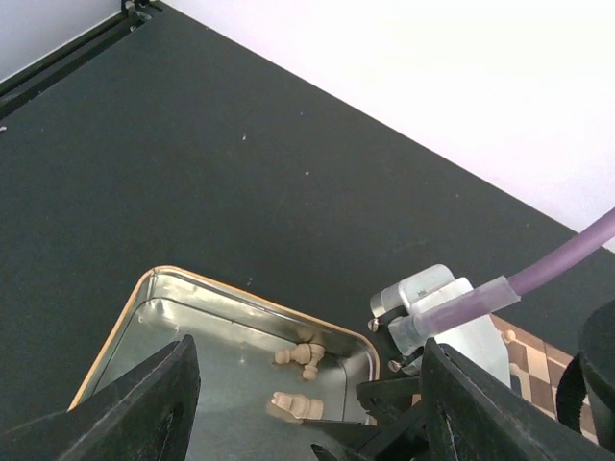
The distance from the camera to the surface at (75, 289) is 11.0 inches.
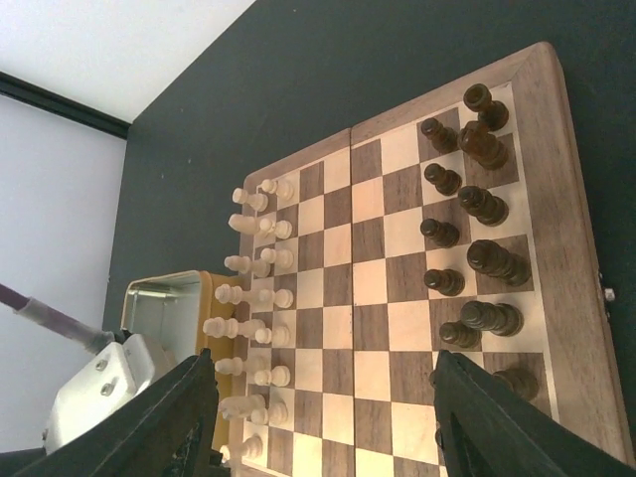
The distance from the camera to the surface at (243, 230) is 13.6 inches.
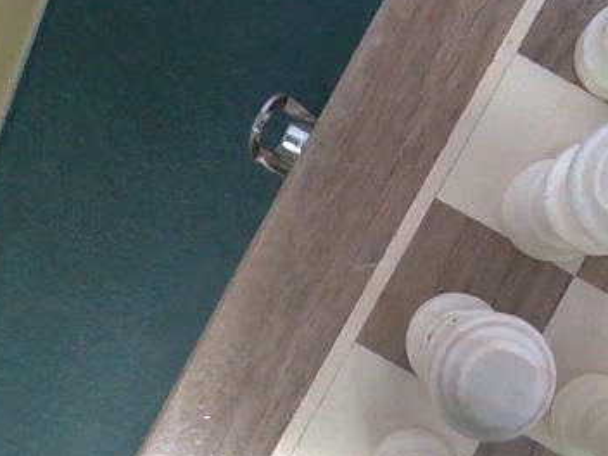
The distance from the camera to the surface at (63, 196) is 6.2 inches.
